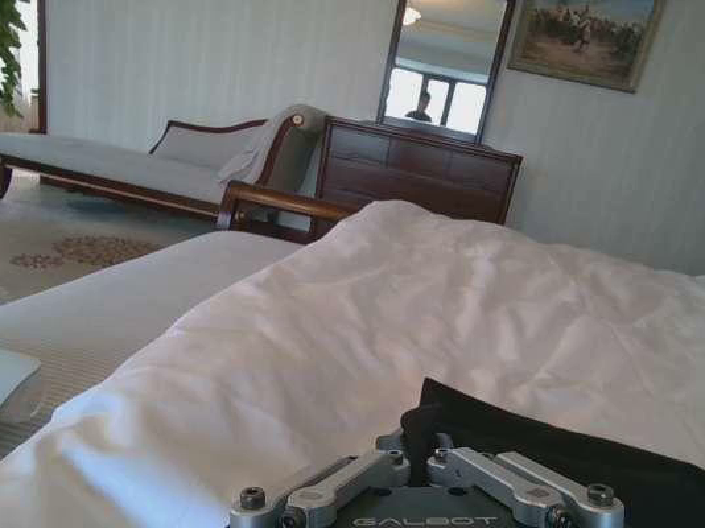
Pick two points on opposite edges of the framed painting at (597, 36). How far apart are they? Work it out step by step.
Physical span ≈ 78.9 cm
Edges: (520, 21), (648, 46)
Apparent span = √((648 - 520)² + (46 - 21)²) = 130 px
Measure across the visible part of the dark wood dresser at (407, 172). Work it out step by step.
Physical span ≈ 114.8 cm
Edges: (320, 158), (512, 189)
Apparent span = √((512 - 320)² + (189 - 158)²) = 194 px
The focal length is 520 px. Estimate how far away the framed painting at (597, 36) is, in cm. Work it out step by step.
Depth = focal length · physical span / apparent span = 520 · 78.9 / 130 = 315.6 cm
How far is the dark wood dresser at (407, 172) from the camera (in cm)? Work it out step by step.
Depth = focal length · physical span / apparent span = 520 · 114.8 / 194 = 307.7 cm
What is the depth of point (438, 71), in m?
3.30
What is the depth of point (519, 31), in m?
3.19
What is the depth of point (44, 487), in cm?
22.0
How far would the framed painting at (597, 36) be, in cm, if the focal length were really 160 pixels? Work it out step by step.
Depth = focal length · physical span / apparent span = 160 · 78.9 / 130 = 97.1 cm
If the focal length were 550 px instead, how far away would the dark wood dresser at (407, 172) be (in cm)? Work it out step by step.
Depth = focal length · physical span / apparent span = 550 · 114.8 / 194 = 325.5 cm
